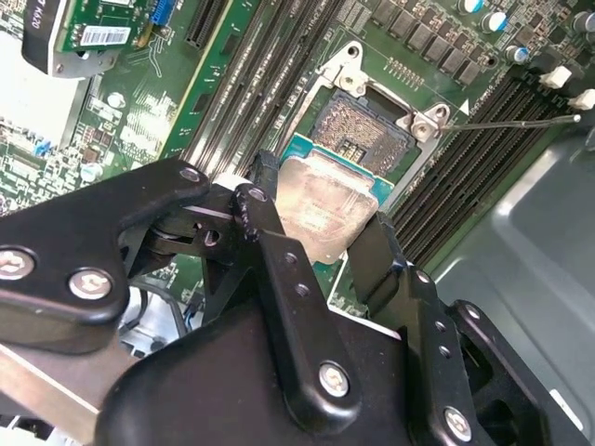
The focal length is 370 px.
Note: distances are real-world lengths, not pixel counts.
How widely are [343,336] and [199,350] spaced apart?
33 mm

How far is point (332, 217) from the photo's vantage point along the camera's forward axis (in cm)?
14.7

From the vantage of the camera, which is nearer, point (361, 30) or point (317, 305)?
point (317, 305)

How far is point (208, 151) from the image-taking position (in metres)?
0.201

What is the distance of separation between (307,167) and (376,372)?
79 mm

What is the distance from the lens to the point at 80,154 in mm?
206

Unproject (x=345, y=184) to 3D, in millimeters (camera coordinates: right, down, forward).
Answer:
(19, -14, 139)

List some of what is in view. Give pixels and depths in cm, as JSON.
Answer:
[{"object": "thin metal locking lever", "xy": [535, 124], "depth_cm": 18.9}, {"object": "cpu", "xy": [325, 207], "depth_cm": 14.4}]

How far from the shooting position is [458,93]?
188mm

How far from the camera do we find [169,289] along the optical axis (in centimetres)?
24.8

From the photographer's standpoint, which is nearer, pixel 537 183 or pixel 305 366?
pixel 305 366

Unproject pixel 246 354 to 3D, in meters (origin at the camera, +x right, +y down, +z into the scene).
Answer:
(-0.009, 0.024, 0.065)

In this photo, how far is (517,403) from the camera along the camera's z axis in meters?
0.089

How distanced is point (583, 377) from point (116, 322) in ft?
0.525

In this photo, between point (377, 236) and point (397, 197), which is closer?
point (377, 236)

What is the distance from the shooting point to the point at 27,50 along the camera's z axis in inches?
4.71

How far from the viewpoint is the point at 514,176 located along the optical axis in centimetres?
20.8

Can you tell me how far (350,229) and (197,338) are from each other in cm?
9.6
